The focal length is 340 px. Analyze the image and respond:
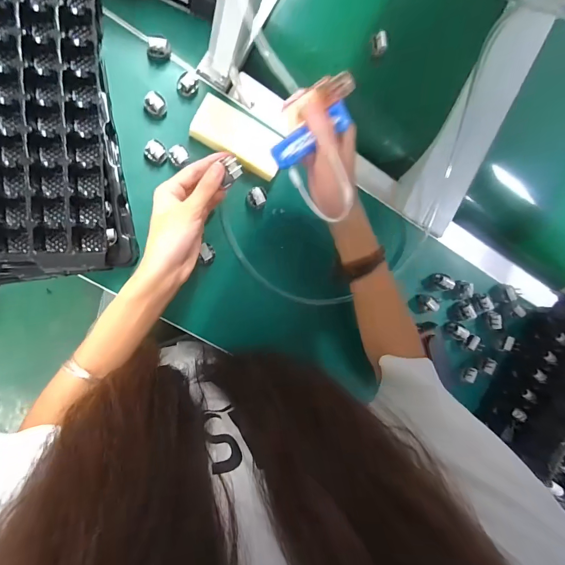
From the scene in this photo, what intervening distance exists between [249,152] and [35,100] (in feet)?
0.789

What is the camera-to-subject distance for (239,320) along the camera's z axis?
46.2 centimetres

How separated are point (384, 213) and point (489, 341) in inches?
10.33

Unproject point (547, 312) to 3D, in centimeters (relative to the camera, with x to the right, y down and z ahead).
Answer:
(39.6, 4.7, 57.9)

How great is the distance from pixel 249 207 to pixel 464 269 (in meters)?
0.349

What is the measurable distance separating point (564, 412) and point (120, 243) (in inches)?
24.13

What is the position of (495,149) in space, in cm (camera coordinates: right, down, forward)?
(43.7, -27.9, 78.8)

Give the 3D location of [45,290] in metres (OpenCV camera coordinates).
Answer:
(-0.783, 0.026, 1.032)

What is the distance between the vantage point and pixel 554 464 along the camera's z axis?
475 mm

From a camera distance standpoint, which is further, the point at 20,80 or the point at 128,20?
the point at 128,20

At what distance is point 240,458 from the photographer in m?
0.251

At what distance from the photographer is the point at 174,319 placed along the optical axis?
1.443 ft

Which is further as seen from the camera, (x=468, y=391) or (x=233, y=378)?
(x=468, y=391)

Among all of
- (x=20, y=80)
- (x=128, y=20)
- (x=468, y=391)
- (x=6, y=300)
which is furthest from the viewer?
(x=6, y=300)

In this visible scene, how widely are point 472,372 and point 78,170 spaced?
23.73 inches

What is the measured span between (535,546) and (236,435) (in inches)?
7.71

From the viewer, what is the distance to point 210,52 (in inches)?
16.64

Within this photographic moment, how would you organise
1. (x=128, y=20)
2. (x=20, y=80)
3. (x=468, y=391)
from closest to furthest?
(x=20, y=80) < (x=128, y=20) < (x=468, y=391)

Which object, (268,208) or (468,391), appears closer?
(268,208)

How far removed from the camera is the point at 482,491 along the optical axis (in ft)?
0.823

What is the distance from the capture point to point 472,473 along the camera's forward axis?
0.869ft

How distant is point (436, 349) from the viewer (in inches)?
21.05

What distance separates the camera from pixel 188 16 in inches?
16.91
